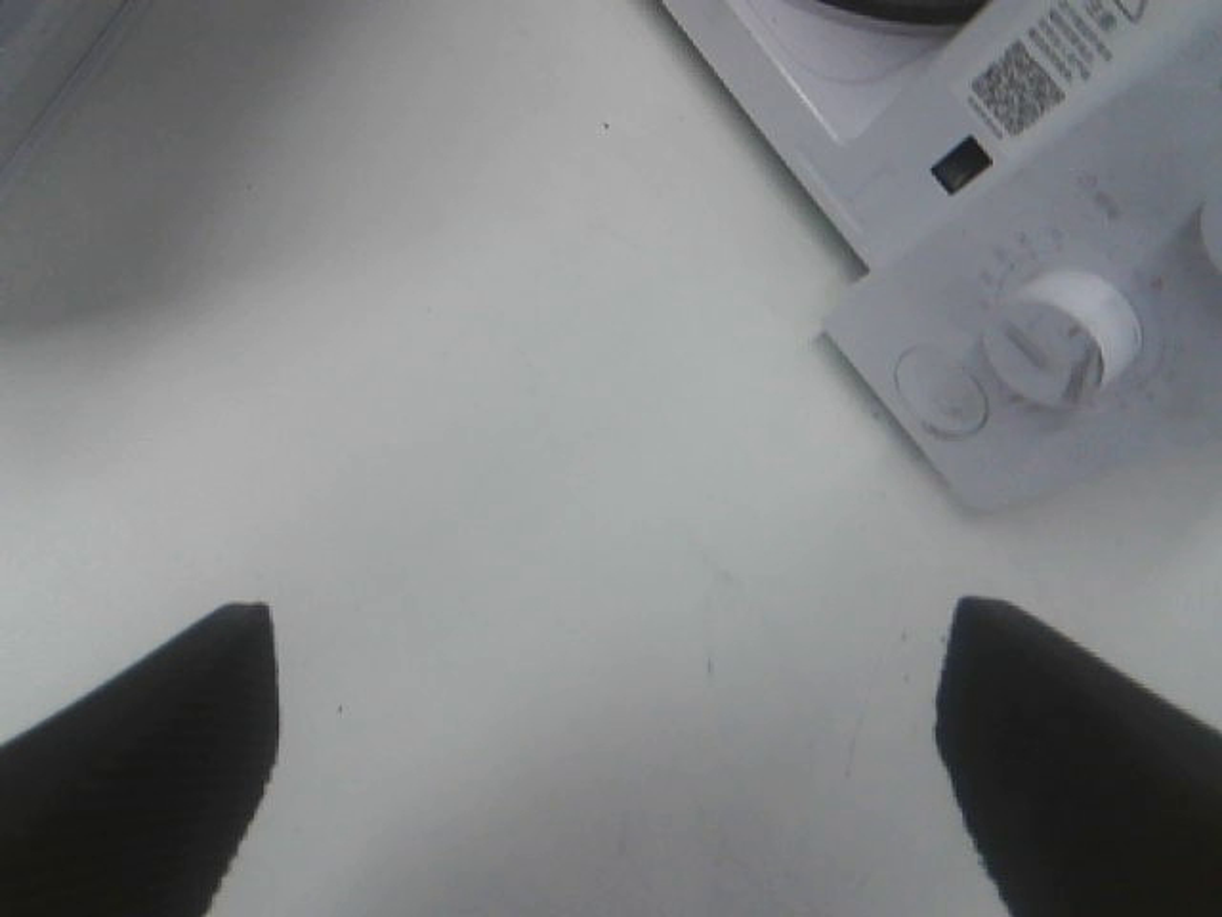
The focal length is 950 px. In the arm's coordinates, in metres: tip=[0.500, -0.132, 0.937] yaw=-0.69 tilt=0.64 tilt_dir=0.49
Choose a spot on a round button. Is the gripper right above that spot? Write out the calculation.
Round button: pixel (944, 396)
Where the gripper would land: (427, 647)
Error right in the picture ≈ 0.168 m
Error up in the picture ≈ 0.084 m
Picture right, in the arm's axes = (cos(yaw), sin(yaw)) = (cos(-0.69), sin(-0.69)) = (0.771, -0.637)
Picture up, in the arm's axes = (-sin(yaw), cos(yaw)) = (0.637, 0.771)
Move = error right × picture right + error up × picture up = 0.168 × (0.771, -0.637) + 0.084 × (0.637, 0.771) = (0.183, -0.042) m
Goal = tip + move = (0.500, -0.132) + (0.183, -0.042) = (0.683, -0.174) m
Distance to move = √(0.183² + (-0.042)²) = 0.188 m
Lined up (within 0.02 m)? 0.188 ≥ 0.02, so no
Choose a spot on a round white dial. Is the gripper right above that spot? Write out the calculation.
Round white dial: pixel (1062, 339)
Where the gripper would land: (427, 647)
Error right in the picture ≈ 0.153 m
Error up in the picture ≈ 0.082 m
Picture right, in the arm's axes = (cos(yaw), sin(yaw)) = (cos(-0.69), sin(-0.69)) = (0.771, -0.637)
Picture up, in the arm's axes = (-sin(yaw), cos(yaw)) = (0.637, 0.771)
Move = error right × picture right + error up × picture up = 0.153 × (0.771, -0.637) + 0.082 × (0.637, 0.771) = (0.170, -0.034) m
Goal = tip + move = (0.500, -0.132) + (0.170, -0.034) = (0.670, -0.166) m
Distance to move = √(0.170² + (-0.034)²) = 0.173 m
Lined up (within 0.02 m)? 0.173 ≥ 0.02, so no
